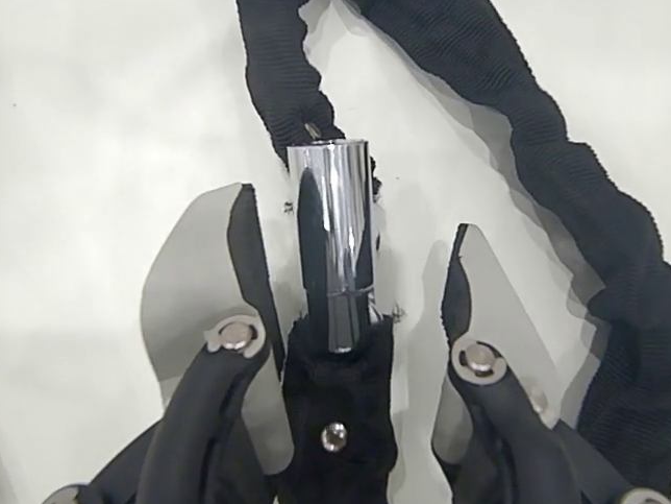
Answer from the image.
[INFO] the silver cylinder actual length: 4.6 centimetres.
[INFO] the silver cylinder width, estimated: 1.6 centimetres.
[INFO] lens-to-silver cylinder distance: 10.8 centimetres.
